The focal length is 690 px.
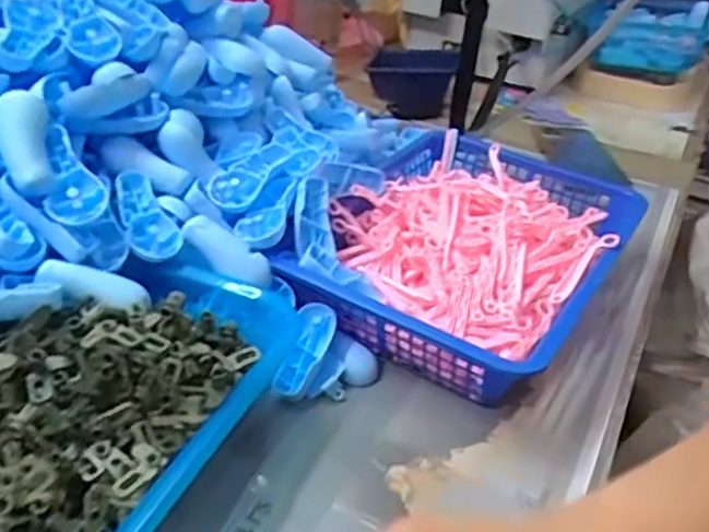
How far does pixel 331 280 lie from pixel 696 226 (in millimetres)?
796

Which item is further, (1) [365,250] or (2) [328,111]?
(2) [328,111]

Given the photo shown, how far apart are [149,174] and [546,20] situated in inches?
25.77

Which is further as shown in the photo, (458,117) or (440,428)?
(458,117)

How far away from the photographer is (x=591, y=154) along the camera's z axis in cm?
81.2

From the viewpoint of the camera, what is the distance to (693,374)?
120.7 cm

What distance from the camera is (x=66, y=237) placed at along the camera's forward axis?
0.412m

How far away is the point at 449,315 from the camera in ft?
1.544

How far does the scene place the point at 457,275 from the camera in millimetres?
492

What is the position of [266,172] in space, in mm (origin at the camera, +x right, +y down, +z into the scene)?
(-64, -68, 501)

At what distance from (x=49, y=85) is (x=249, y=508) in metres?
0.293

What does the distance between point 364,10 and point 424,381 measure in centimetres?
71.5

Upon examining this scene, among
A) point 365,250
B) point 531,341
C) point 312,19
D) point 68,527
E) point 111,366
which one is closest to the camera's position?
point 68,527

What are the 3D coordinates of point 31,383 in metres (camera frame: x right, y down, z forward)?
(-0.166, 0.061, 0.356)

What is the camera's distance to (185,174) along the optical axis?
1.612ft

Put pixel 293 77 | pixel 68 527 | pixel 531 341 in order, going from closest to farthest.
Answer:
pixel 68 527 < pixel 531 341 < pixel 293 77

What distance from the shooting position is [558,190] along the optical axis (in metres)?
0.632

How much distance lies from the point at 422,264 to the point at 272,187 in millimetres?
124

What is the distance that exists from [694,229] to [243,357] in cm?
87.5

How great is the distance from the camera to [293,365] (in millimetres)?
456

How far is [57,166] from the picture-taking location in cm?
42.9

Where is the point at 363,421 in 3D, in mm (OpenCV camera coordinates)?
(5, 97, 434)

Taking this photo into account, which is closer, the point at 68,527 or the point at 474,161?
the point at 68,527
